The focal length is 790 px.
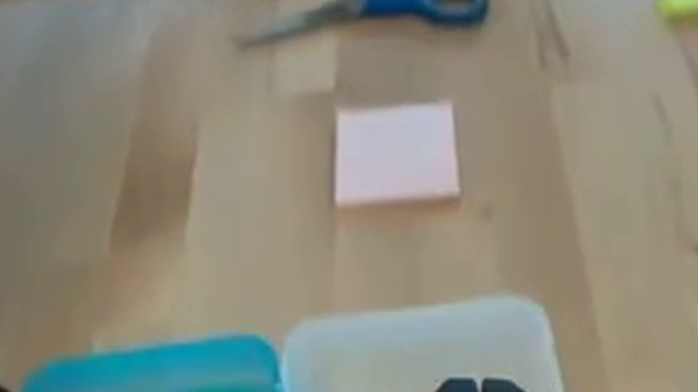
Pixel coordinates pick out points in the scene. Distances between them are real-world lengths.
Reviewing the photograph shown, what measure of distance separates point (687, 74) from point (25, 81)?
1.547ft

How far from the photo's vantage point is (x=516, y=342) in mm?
402

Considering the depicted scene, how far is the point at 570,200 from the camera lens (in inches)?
18.25

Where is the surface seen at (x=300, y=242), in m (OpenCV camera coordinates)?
(-0.028, 0.029, 0.477)

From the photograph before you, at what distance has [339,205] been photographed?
48.9cm

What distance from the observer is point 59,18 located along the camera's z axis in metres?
0.657

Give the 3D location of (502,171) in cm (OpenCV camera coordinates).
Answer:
(9.6, -1.4, 48.7)

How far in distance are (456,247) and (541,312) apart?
0.067 m

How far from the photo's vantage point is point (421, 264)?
45.2 cm

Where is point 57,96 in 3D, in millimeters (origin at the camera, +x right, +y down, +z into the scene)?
(-210, -70, 596)

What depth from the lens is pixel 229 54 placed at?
0.596 metres

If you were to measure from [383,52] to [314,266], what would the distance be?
185mm

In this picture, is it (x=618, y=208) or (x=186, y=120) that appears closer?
(x=618, y=208)

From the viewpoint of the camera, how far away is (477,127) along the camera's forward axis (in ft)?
1.681

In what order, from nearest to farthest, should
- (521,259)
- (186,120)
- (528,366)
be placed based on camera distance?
(528,366), (521,259), (186,120)

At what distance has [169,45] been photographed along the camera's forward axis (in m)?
0.614

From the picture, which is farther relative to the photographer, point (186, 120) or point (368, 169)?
point (186, 120)

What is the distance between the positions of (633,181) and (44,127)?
401mm

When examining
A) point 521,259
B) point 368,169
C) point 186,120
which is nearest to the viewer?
point 521,259

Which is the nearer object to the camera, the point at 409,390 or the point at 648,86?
the point at 409,390

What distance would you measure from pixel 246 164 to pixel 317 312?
12.7 cm

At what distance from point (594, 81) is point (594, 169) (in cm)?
7.7

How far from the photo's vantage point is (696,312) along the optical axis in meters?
0.404
